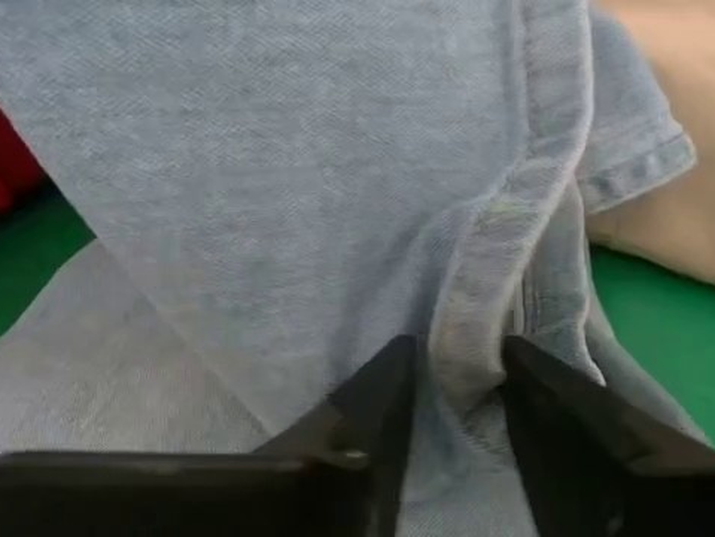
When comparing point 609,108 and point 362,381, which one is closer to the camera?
point 362,381

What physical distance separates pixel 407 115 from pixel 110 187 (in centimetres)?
7.3

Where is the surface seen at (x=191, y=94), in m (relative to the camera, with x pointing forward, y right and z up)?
(0.116, -0.039, 0.041)

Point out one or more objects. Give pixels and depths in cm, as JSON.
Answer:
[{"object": "jeans", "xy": [483, 319], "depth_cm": 10.3}]

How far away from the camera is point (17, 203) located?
24.3 cm

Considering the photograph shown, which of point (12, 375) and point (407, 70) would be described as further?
point (12, 375)

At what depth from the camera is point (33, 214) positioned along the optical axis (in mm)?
238

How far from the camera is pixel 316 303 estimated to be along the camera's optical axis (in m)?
0.126

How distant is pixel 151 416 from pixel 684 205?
195 millimetres

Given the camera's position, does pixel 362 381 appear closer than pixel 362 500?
No

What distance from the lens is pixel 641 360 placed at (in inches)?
5.95

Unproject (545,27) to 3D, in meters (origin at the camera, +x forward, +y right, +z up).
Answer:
(0.123, 0.050, 0.064)

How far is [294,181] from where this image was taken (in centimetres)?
12.2

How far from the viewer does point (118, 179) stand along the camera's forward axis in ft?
0.380

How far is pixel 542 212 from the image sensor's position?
0.108 metres

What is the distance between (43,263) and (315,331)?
153 millimetres

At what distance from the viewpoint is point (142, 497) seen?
38mm

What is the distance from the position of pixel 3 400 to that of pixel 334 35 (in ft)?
0.502
